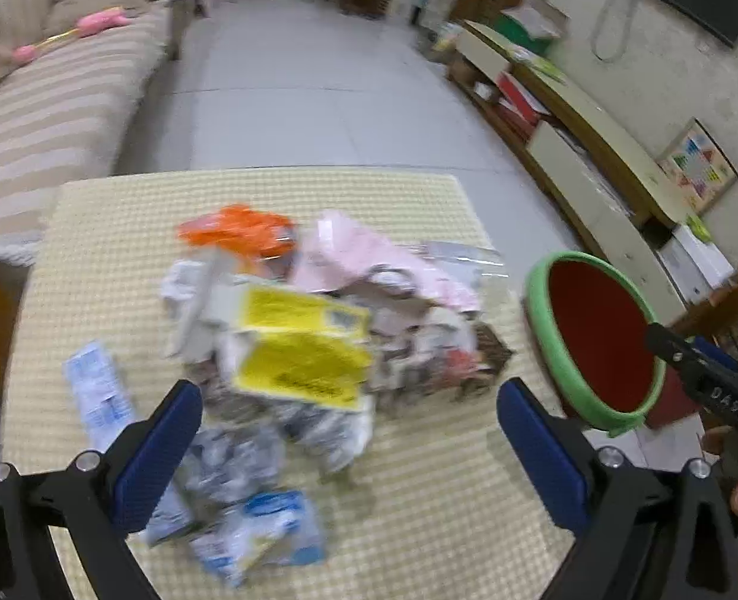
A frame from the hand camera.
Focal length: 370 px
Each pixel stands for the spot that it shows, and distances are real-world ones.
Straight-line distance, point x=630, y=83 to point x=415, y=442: 68.5 inches.
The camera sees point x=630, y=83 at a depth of 42.5 inches.
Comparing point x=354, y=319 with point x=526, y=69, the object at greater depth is point x=526, y=69.
